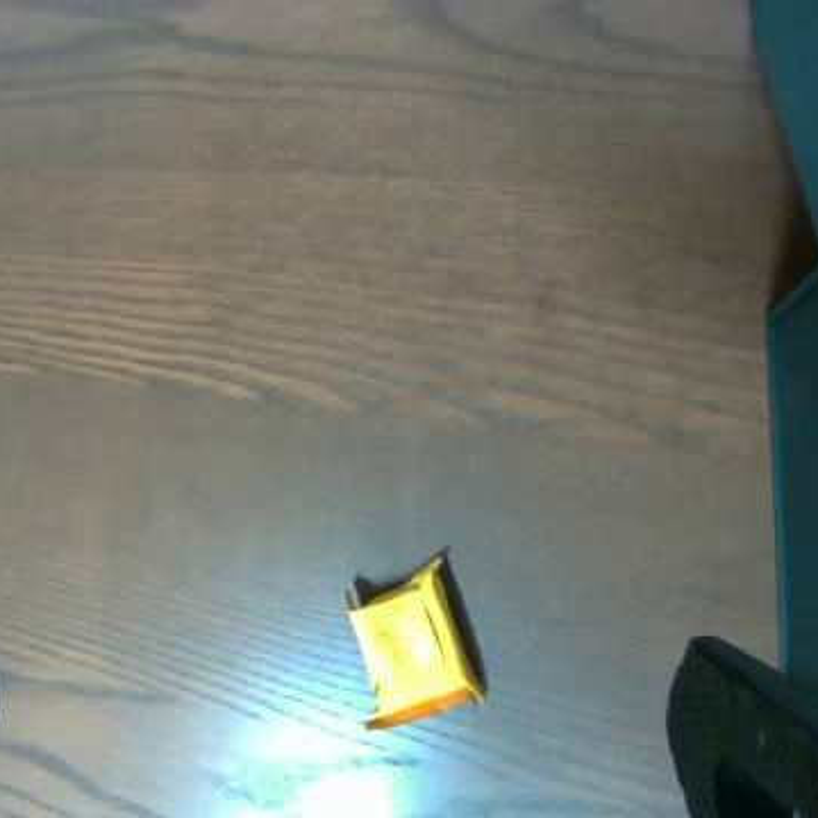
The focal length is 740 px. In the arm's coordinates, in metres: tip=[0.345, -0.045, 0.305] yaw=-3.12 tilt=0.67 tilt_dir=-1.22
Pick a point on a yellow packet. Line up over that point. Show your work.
Yellow packet: pixel (419, 669)
Spot straight below the gripper: (466, 569)
Gap right in the picture ~ -0.023 m
Gap up in the picture ~ -0.049 m
Picture right, in the arm's axes = (cos(yaw), sin(yaw)) = (cos(-3.12), sin(-3.12)) = (-1.000, -0.022)
Picture up, in the arm's axes = (-sin(yaw), cos(yaw)) = (0.022, -1.000)
Move = gap right * picture right + gap up * picture up = -0.023 * (-1.000, -0.022) + (-0.049) * (0.022, -1.000) = (0.022, 0.050) m
Target = tip + move = (0.345, -0.045) + (0.022, 0.050) = (0.367, 0.005) m
Distance to move = sqrt(0.022**2 + 0.050**2) = 0.055 m
Lined up already (within 0.02 m)? 0.055 >= 0.02, so no
